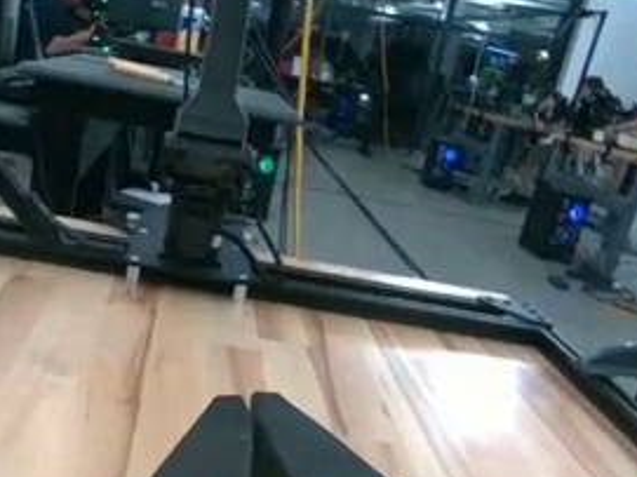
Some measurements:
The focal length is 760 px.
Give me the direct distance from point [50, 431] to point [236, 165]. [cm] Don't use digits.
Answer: Thirty-five centimetres
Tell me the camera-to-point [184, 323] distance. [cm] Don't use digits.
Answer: Sixty-six centimetres
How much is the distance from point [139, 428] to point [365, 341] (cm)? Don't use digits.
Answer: Thirty centimetres
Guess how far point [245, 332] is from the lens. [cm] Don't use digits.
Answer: Sixty-seven centimetres
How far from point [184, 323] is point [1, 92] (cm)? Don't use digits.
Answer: Eighty centimetres
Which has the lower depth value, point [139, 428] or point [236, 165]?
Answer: Point [139, 428]
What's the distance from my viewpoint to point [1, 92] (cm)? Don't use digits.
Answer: One hundred twenty-five centimetres
